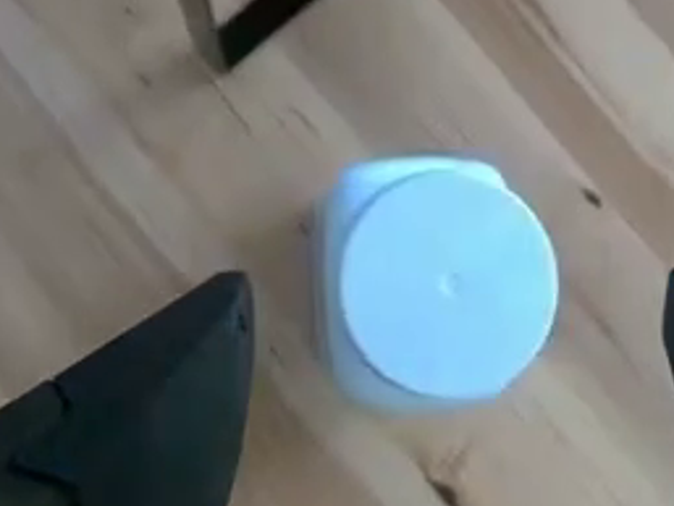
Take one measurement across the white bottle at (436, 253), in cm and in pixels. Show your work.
True size ≈ 4.1 cm
Endpoints: (436, 158), (436, 407)
Size in pixels = 407 - 158 = 249 px
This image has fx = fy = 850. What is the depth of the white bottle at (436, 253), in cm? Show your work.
Depth = focal length * true size / size in pixels = 850 * 4.1 / 249 = 14.0 cm
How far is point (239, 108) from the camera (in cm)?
23.0
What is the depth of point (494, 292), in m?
0.141
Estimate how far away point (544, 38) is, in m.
0.249
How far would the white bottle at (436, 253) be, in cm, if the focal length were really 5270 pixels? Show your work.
Depth = focal length * true size / size in pixels = 5270 * 4.1 / 249 = 86.8 cm
